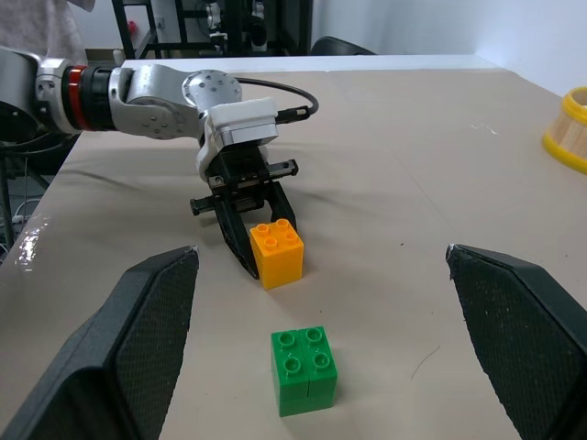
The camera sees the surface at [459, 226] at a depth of 0.354 m.
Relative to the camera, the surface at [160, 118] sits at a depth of 0.318 m.
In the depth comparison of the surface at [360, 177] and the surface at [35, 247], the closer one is the surface at [35, 247].
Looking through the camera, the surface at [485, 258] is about 0.085 m away.
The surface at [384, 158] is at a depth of 0.454 m.
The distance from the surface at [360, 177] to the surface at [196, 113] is 0.197 m.
